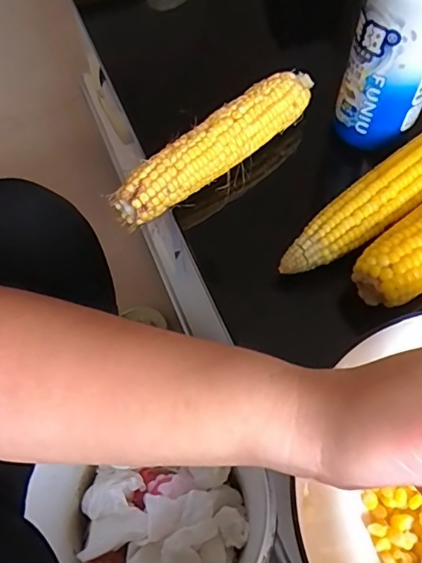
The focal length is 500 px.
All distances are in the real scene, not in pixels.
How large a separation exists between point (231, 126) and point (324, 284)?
0.466ft

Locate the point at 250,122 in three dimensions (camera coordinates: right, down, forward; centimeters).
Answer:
(3.1, -12.6, 39.8)

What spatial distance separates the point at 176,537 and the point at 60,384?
1.451 feet

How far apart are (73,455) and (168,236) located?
503mm

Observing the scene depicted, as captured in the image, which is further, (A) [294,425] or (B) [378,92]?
(B) [378,92]

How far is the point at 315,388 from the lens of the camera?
0.656 ft

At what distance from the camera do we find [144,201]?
37.1cm

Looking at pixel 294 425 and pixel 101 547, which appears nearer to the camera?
pixel 294 425

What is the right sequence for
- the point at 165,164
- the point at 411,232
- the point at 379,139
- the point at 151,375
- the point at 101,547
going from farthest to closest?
the point at 101,547 → the point at 379,139 → the point at 165,164 → the point at 411,232 → the point at 151,375

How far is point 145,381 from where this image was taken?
0.719ft

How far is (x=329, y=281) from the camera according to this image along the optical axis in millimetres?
369

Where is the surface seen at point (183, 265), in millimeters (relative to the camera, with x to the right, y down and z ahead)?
(-44, -24, 768)

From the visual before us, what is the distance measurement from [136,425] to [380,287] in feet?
0.615

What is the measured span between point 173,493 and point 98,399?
0.450 m

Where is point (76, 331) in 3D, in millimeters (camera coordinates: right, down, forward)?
(-67, 25, 244)

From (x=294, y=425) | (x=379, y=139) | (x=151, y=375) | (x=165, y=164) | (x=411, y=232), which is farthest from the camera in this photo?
(x=379, y=139)

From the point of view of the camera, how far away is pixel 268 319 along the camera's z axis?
374 millimetres

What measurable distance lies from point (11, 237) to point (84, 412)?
276 millimetres

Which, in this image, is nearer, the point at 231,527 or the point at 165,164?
the point at 165,164

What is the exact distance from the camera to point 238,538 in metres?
0.612

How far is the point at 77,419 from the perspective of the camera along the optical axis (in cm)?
23.3

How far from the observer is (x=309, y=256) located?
1.159ft

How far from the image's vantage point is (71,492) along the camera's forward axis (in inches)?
24.80
